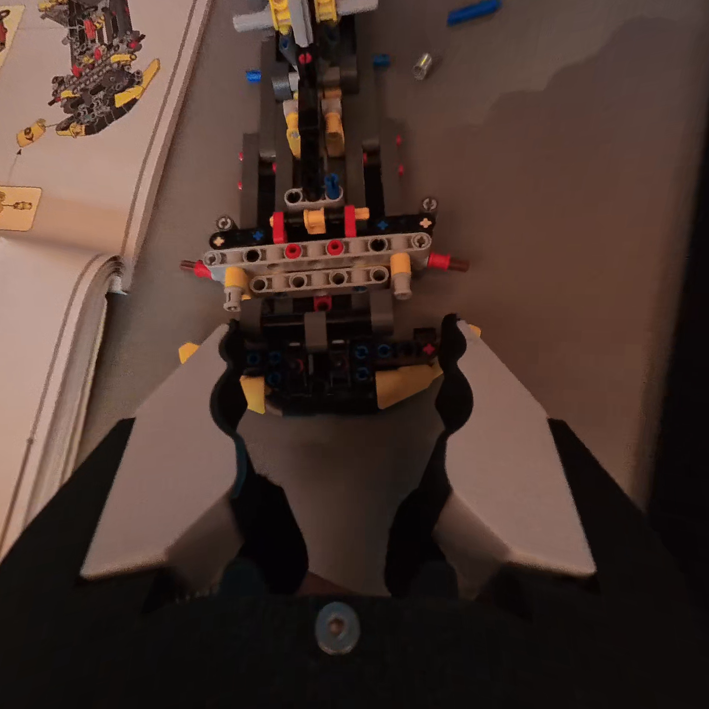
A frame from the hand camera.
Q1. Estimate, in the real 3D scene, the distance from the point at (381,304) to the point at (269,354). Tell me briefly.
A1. I'd say 4.4 cm.

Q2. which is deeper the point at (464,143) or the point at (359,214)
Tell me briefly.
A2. Farther: the point at (464,143)

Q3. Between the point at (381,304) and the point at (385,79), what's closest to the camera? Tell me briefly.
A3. Pretty sure it's the point at (381,304).

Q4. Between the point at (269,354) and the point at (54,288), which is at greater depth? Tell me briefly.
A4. the point at (54,288)

